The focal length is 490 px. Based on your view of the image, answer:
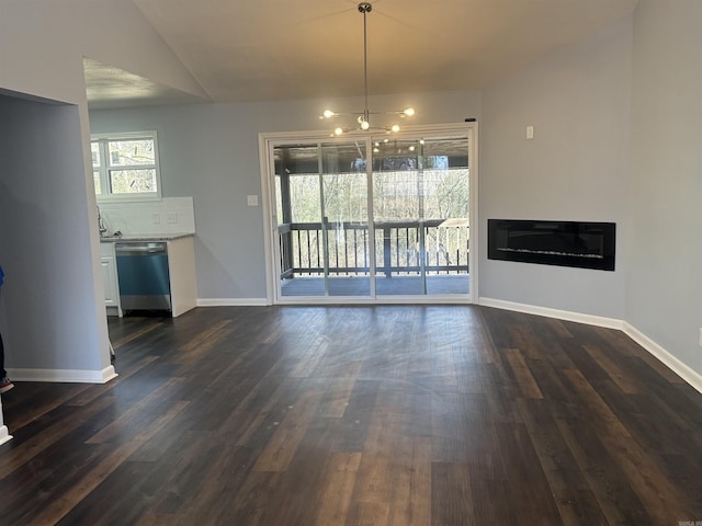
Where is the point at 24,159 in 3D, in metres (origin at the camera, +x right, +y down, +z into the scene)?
(-2.22, -0.70, 3.34)

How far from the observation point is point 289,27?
4293mm

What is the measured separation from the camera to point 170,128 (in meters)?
5.70

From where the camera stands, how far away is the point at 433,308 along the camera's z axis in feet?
17.9

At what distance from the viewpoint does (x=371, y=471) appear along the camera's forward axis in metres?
2.23

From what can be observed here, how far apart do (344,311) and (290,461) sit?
314cm

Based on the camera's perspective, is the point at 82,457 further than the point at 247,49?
No

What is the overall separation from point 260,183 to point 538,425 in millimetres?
4119

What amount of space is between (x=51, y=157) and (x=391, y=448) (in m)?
2.88

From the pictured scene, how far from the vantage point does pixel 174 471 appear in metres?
2.28

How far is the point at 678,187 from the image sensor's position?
131 inches

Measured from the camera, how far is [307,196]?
5848 millimetres

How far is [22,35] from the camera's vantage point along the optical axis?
2807 millimetres

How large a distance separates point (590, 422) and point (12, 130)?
4045mm

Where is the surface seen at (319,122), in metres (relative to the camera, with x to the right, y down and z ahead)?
(-0.35, -1.60, 5.57)

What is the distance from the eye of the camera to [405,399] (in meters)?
3.01

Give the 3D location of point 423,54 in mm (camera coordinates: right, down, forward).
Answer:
(698, -1998, 4699)

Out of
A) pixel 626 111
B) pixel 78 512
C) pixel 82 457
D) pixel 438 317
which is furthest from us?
pixel 438 317

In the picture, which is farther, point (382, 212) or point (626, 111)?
point (382, 212)

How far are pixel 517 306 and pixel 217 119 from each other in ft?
12.9

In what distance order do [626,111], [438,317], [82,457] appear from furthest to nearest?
[438,317] → [626,111] → [82,457]

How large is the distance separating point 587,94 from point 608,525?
379 cm

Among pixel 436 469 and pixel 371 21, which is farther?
pixel 371 21
